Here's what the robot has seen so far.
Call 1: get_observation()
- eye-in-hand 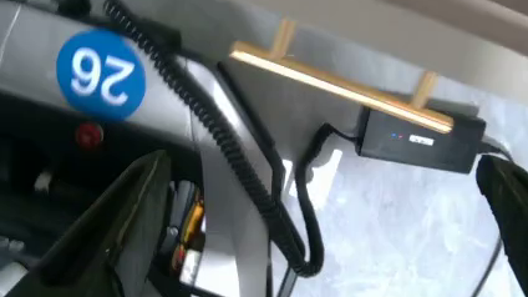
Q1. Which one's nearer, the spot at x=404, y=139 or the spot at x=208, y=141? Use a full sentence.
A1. Of the spot at x=208, y=141 and the spot at x=404, y=139, the one nearer the lens is the spot at x=208, y=141.

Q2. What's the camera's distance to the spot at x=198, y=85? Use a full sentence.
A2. The depth of the spot at x=198, y=85 is 43.9 centimetres.

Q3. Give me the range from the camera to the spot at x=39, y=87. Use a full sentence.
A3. The spot at x=39, y=87 has a depth from the camera of 46.1 centimetres.

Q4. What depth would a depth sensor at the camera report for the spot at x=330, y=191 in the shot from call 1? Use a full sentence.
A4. In camera coordinates, the spot at x=330, y=191 in the shot from call 1 has a depth of 74.8 centimetres.

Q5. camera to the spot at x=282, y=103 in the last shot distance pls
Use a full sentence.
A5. The estimated depth of the spot at x=282, y=103 in the last shot from the camera is 70.9 centimetres.

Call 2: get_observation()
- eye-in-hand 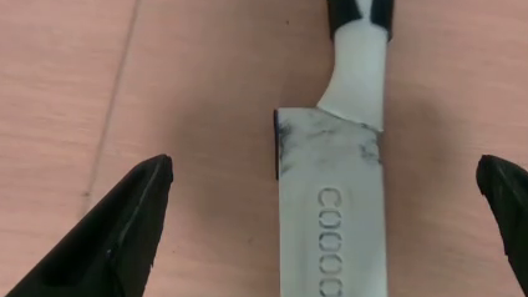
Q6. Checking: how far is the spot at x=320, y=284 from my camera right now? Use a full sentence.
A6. Relative to the camera, the spot at x=320, y=284 sits at a depth of 16.0 centimetres.

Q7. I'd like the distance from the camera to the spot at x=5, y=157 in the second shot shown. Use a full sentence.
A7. From the lens, the spot at x=5, y=157 in the second shot shown is about 20.1 centimetres away.

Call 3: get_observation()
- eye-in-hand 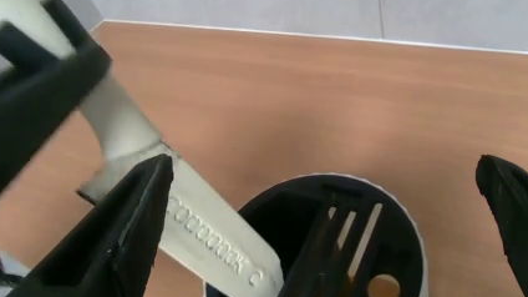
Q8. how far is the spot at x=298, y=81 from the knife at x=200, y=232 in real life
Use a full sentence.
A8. A string stretched from the knife at x=200, y=232 to the spot at x=298, y=81 would measure 55.8 centimetres.

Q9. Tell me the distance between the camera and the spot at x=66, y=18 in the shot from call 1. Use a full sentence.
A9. The range from the camera to the spot at x=66, y=18 in the shot from call 1 is 43.3 centimetres.

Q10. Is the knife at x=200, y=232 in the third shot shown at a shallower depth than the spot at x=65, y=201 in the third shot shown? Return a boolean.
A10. true

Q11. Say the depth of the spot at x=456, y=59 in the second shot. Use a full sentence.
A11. The spot at x=456, y=59 in the second shot is at a depth of 19.9 centimetres.

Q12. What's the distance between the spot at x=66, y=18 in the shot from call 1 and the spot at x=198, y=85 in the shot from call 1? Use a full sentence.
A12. A straight line from the spot at x=66, y=18 in the shot from call 1 to the spot at x=198, y=85 in the shot from call 1 would be 14.5 centimetres long.

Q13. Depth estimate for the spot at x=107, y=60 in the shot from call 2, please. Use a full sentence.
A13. The camera sees the spot at x=107, y=60 in the shot from call 2 at a depth of 21.3 centimetres.

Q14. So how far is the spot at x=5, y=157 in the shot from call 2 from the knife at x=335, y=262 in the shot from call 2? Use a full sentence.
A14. The direct distance between the spot at x=5, y=157 in the shot from call 2 and the knife at x=335, y=262 in the shot from call 2 works out to 16.1 centimetres.

